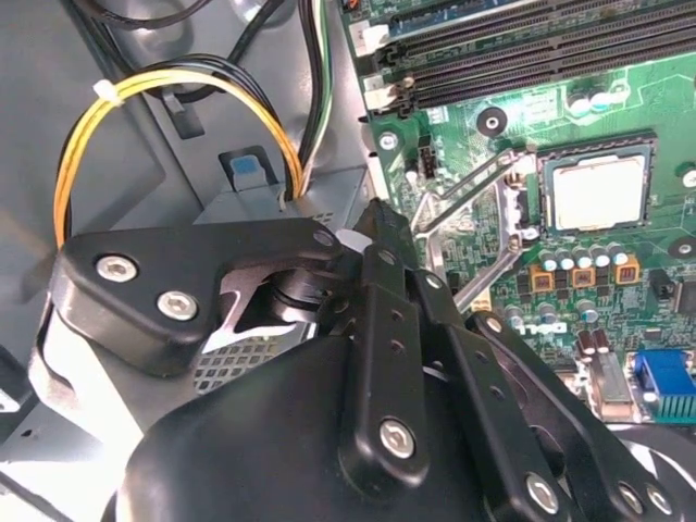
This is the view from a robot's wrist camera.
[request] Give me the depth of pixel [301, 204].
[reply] About 195 mm
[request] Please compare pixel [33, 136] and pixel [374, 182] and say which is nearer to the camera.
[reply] Pixel [33, 136]
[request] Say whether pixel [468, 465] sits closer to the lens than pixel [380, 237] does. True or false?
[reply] True
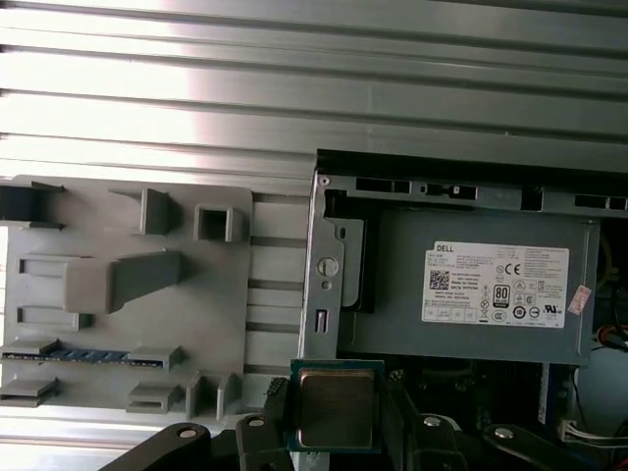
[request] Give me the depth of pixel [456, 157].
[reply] About 361 mm
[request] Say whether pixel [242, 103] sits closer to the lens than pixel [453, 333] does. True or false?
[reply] False
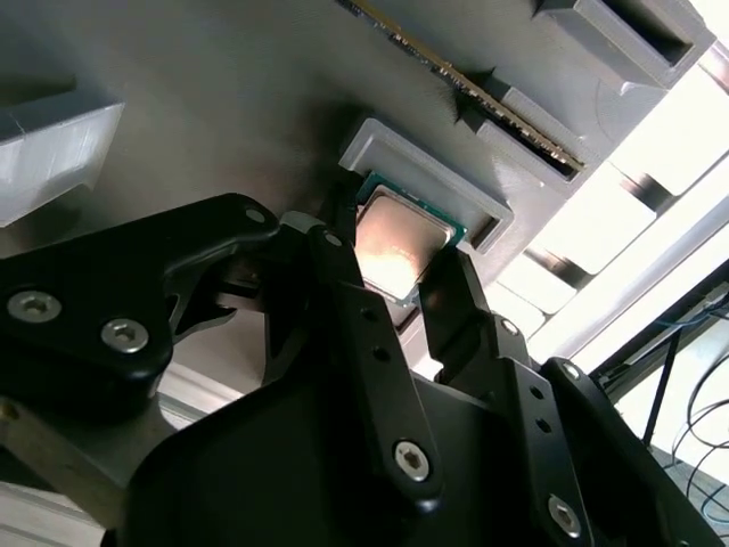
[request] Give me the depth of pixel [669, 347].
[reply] About 1021 mm
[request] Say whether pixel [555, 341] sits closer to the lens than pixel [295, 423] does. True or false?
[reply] False
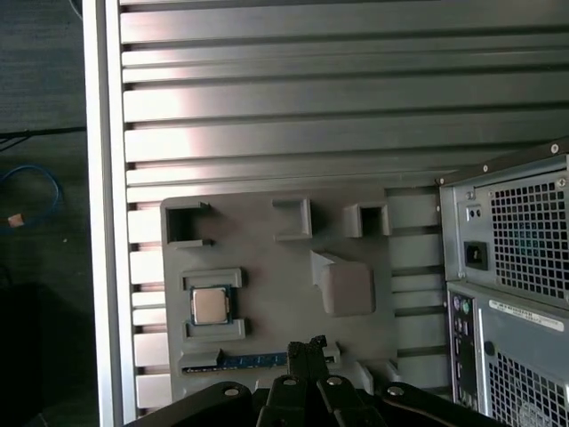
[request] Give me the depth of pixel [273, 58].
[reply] About 353 mm
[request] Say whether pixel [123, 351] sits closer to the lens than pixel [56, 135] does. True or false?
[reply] True
